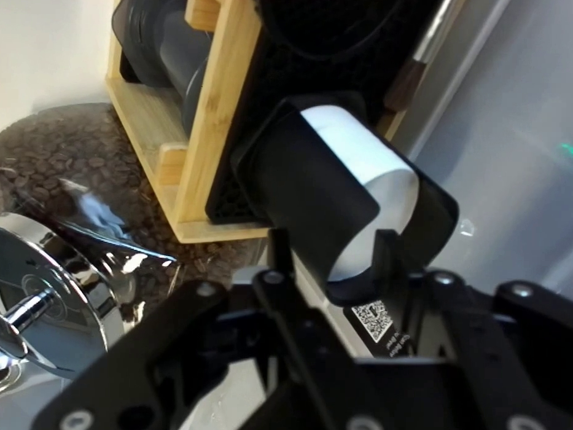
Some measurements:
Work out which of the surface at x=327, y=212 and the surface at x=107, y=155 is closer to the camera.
The surface at x=327, y=212
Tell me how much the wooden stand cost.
I can't tell its price from a photo.
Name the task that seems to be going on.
Handling a black-and-white cylindrical container
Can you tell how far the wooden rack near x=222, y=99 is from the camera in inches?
8 in
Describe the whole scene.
Black gripper fingers reach toward a black cylindrical holder with a white inside, next to a light wooden stand with black parts. Coffee beans and a shiny round metal object are on the left, and a pale grey surface is on the right. A brush and a label with a QR code can also be seen.
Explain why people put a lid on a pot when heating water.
A lid traps heat and steam, so the water boils faster and uses less energy.
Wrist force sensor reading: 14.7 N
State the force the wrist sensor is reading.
14.7 N
